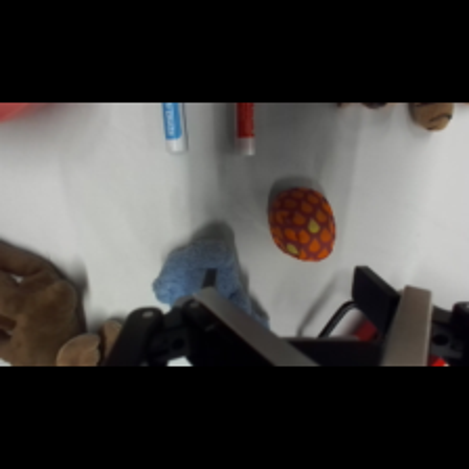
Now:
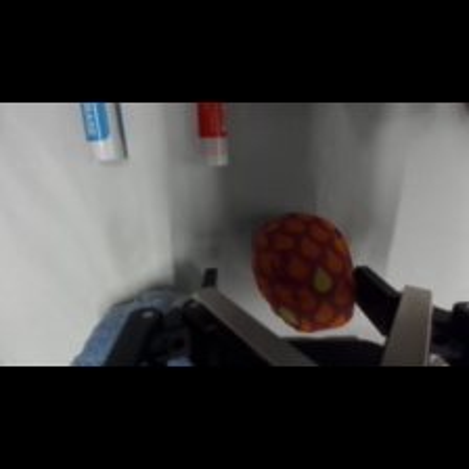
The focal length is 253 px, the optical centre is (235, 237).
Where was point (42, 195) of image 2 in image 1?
[130, 174]
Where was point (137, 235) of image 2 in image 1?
[190, 202]
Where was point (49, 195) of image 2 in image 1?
[134, 174]
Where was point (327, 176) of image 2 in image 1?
[319, 163]
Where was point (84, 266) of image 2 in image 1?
[154, 223]
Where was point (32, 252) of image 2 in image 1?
[119, 213]
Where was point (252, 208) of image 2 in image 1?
[268, 184]
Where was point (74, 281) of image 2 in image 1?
[146, 234]
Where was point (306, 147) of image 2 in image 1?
[306, 143]
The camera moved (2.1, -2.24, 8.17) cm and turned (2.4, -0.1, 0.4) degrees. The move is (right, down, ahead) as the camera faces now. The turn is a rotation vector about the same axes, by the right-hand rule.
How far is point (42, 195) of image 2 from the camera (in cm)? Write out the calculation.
Same point in image 1: (130, 174)
Lens distortion: small
Without the rotation = (130, 174) rotated by (-2.4, 0.1, -0.4) degrees = (131, 186)
Parallax in x = 131 - 42 = 89 px
Pixels from centre = 131 - 235 = -104 px
Depth = (focal length × move right - pixels from centre × move ahead) / parallax = (253 × 2.1 - (-104) × 8.17) / 89 = (531.3 - (-849.68)) / 89 = 1380.98 / 89 = 15.5 cm
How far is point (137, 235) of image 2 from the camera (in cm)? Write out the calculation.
Same point in image 1: (190, 202)
Lens distortion: small
Without the rotation = (190, 202) rotated by (-2.4, 0.1, -0.4) degrees = (190, 213)
Parallax in x = 190 - 137 = 53 px
Pixels from centre = 190 - 235 = -45 px
Depth = (focal length × move right - pixels from centre × move ahead) / parallax = (253 × 2.1 - (-45) × 8.17) / 53 = (531.3 - (-367.65)) / 53 = 898.95 / 53 = 17.0 cm
